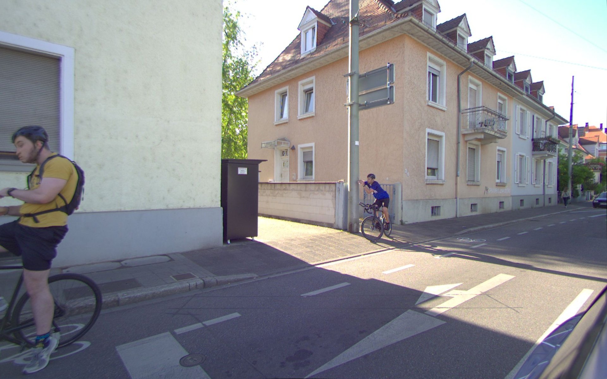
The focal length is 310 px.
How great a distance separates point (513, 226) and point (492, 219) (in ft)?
4.12

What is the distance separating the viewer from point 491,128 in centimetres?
1510

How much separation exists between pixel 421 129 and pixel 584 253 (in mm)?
6951

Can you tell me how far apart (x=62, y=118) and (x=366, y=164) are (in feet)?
35.1

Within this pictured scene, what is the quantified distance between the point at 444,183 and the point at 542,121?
1733cm

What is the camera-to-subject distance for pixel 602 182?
146 feet

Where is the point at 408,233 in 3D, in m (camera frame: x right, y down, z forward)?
(3.45, 1.45, 9.89)

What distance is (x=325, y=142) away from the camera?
604 inches

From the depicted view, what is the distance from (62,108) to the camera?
5354mm

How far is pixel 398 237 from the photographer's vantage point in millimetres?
9119

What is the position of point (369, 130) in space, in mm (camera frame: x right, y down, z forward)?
(2984, -2275, 13354)

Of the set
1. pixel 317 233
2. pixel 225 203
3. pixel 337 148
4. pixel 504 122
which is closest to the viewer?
pixel 225 203

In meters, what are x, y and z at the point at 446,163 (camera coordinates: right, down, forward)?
(6.71, -0.98, 14.31)

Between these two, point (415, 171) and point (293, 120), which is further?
point (293, 120)

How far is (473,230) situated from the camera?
11.2 metres

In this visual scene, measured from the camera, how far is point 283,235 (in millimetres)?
8540

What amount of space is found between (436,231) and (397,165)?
2.94 m

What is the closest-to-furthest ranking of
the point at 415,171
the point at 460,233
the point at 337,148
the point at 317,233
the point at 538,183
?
the point at 317,233
the point at 460,233
the point at 415,171
the point at 337,148
the point at 538,183

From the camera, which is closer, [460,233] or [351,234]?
[351,234]

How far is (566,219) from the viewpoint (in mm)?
15040

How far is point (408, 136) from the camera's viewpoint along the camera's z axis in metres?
12.2

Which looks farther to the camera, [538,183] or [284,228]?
[538,183]

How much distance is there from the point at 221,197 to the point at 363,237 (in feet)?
13.3
